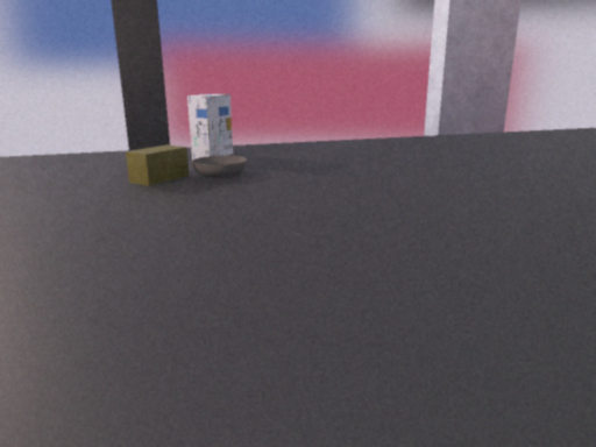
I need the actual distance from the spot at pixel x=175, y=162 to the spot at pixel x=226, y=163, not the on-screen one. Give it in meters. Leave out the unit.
0.11
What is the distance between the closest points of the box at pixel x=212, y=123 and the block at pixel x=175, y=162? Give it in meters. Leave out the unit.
0.13
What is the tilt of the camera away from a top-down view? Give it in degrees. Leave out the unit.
72
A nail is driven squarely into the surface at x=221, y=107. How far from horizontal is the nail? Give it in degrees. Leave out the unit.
0
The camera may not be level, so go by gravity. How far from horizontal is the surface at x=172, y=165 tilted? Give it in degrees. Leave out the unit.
90
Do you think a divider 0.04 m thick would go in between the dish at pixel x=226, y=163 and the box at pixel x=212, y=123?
Yes
